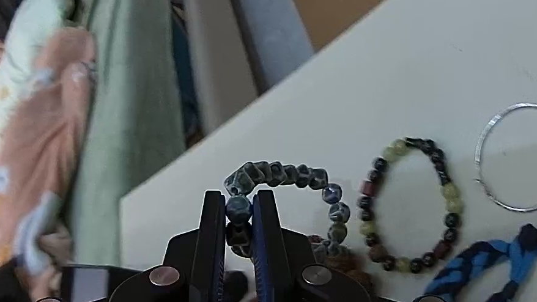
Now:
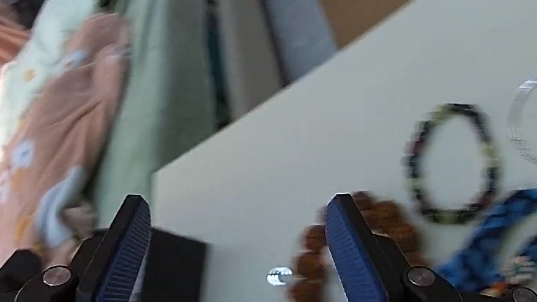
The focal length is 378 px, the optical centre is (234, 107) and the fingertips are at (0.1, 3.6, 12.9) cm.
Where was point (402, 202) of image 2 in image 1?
[358, 248]
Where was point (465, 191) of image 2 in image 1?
[423, 238]
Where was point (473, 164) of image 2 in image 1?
[432, 209]
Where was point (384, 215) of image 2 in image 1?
[340, 262]
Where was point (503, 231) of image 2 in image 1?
[461, 287]
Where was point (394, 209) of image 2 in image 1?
[350, 256]
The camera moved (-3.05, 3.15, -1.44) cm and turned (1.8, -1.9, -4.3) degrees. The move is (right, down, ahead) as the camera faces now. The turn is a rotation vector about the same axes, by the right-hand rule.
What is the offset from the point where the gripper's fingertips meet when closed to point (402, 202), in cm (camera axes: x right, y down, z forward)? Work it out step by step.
Match in image 1: (358, 248)
Lens distortion: significant, but it mostly cancels in the depth
Corrected for the turn = (358, 248) rotated by (-1.8, 1.9, 4.3) degrees = (362, 273)
Disparity in y = 273 − 202 = 71 px
Pixels from centre = 273 − 107 = 166 px
Depth = (focal length × move down − pixels from centre × move ahead) / disparity = (378 × 3.15 − 166 × (-1.44)) / 71 = (1190.7 − (-239.04)) / 71 = 1429.74 / 71 = 20.1 cm
Right of the camera ≈ 9.8 cm
Down from the camera ≈ 5.6 cm
From the fingertips = (right, down, depth) − fingertips = (9.8, 5.6, 20.1) − (0.1, 3.6, 12.9) = (9.7, 2.0, 7.2) cm
Between the fingers? no
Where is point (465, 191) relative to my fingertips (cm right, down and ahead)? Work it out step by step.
Match in image 1: (423, 238)
Lens distortion: too large to triangulate
Estimated depth ≈ 17.1 cm
Right of the camera ≈ 12.3 cm
Down from the camera ≈ 4.5 cm
From the fingertips = (right, down, depth) − fingertips = (12.3, 4.5, 17.1) − (0.1, 3.6, 12.9) = (12.2, 0.9, 4.2) cm
Between the fingers? no
